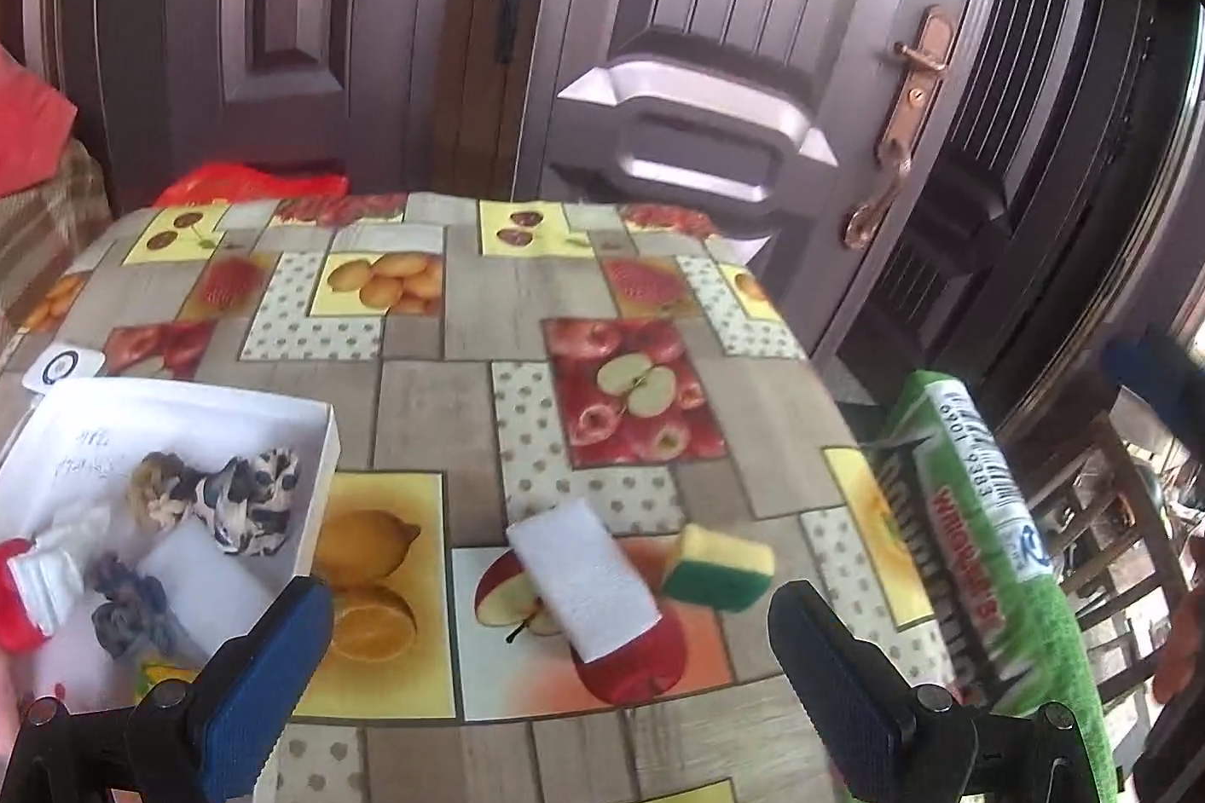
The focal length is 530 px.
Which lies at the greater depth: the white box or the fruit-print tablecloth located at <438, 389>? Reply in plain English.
In terms of distance to the camera, between the white box and the fruit-print tablecloth the larger belongs to the fruit-print tablecloth.

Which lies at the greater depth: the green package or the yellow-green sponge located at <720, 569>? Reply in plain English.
In terms of distance to the camera, between the green package and the yellow-green sponge located at <720, 569> the larger belongs to the green package.

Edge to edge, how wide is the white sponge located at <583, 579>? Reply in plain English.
For the white sponge located at <583, 579>, the width is 51 mm.

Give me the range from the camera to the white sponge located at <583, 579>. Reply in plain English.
In camera coordinates, the white sponge located at <583, 579> has a depth of 276 mm.

